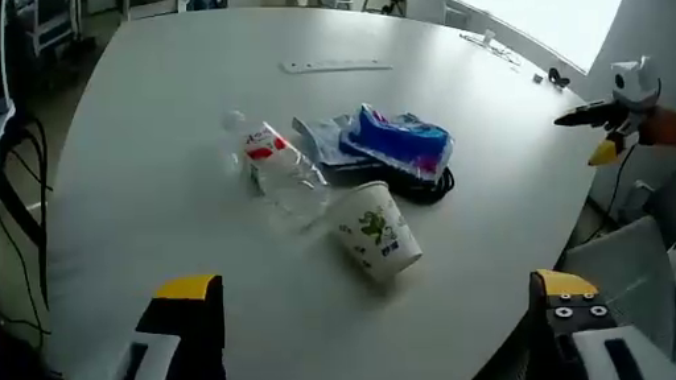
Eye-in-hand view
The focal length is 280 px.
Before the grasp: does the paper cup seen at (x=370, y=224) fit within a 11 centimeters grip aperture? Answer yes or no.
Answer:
yes
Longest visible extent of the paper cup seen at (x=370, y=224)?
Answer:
I'd say 8.6 centimeters.
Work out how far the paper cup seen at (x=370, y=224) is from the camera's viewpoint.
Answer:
Somewhere near 24.4 centimeters.
